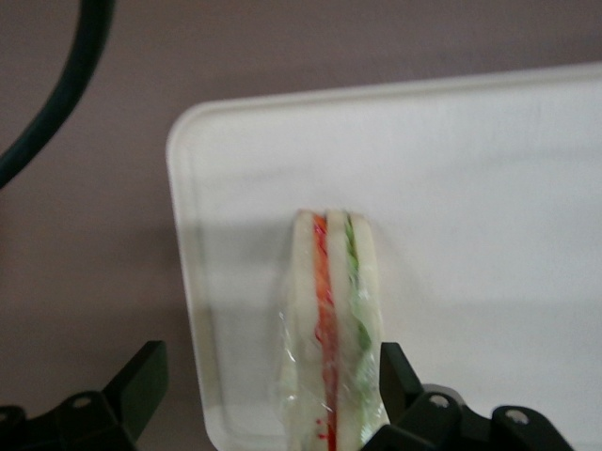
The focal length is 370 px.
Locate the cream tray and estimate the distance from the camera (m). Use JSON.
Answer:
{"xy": [469, 178], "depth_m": 0.229}

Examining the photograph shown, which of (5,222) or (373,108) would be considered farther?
(5,222)

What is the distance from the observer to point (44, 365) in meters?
0.300

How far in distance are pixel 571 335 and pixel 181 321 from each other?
27.3 centimetres

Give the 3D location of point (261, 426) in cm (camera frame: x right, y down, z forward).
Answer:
(-3.2, 15.2, 28.1)

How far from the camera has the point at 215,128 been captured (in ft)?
0.790

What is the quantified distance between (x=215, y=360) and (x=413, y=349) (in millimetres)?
146

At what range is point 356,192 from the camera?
239 mm

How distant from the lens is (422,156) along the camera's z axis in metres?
0.230

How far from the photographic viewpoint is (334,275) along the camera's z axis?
0.195 meters

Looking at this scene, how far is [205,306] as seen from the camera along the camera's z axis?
267 mm

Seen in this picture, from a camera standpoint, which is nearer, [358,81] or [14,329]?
[358,81]

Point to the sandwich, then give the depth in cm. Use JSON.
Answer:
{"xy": [335, 328], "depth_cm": 18.3}

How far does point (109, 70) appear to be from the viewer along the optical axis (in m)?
0.245

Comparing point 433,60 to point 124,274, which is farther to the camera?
point 124,274

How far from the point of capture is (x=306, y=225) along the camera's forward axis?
220 millimetres

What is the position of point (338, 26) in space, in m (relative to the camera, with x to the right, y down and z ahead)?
(0.021, -0.125, 0.222)

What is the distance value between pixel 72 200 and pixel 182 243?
0.091m

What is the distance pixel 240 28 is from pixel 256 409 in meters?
0.270
